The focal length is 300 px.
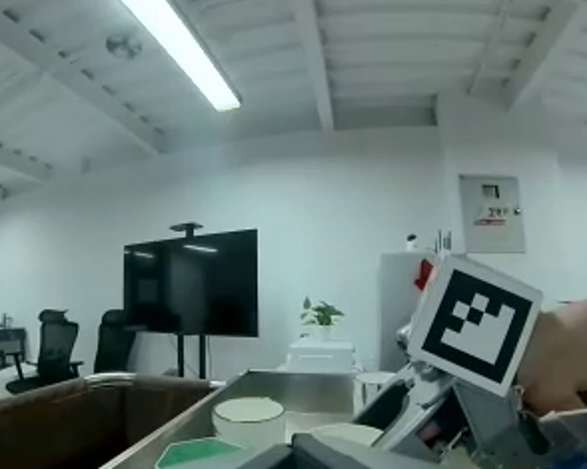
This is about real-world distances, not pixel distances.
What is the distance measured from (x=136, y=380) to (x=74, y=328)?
2.535 m

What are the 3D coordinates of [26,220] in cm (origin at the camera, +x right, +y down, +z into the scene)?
(-341.6, -32.5, 318.1)

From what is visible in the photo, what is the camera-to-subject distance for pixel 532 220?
6.171ft

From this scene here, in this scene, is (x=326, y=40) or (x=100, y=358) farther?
(x=100, y=358)

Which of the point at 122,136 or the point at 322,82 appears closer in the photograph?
the point at 322,82

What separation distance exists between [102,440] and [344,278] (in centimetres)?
195.6

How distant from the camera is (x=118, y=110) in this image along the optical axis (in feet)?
7.528

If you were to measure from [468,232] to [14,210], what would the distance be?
5.172 meters

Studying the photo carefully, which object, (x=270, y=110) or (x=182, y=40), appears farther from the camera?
(x=270, y=110)

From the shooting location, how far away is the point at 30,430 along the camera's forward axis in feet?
1.013

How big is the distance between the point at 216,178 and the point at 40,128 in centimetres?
188.6

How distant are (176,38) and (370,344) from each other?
2222 millimetres

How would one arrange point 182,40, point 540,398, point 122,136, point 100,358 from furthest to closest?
1. point 122,136
2. point 100,358
3. point 182,40
4. point 540,398

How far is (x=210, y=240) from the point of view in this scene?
1955mm

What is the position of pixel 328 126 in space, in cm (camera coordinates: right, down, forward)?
(28.6, -89.8, 249.4)

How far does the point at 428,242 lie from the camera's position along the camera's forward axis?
7.012ft

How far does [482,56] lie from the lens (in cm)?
180.5

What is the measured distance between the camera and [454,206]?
6.596ft

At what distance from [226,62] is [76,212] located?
92.42 inches

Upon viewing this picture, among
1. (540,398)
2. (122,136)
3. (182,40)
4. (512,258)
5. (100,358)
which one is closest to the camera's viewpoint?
(540,398)

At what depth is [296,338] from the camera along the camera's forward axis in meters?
2.208

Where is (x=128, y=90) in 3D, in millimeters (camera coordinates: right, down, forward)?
(-1299, -1201, 2216)

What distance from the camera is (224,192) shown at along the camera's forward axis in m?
2.612
